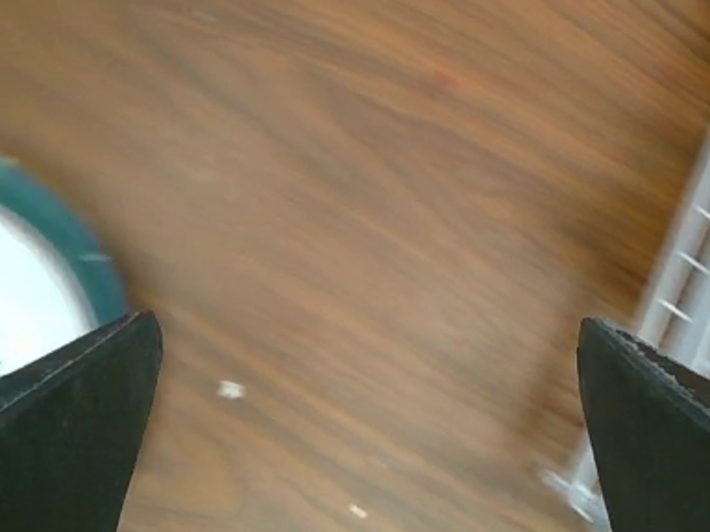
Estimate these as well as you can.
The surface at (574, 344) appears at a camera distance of 38.4 centimetres.
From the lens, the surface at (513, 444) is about 37.7 centimetres away.
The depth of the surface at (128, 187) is 36.0 centimetres.
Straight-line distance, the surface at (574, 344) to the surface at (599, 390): 26.3 centimetres.
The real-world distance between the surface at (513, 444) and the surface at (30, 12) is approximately 32.8 centimetres.
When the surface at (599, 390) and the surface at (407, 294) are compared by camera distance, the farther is the surface at (407, 294).
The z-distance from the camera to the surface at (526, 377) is 37.9 centimetres.
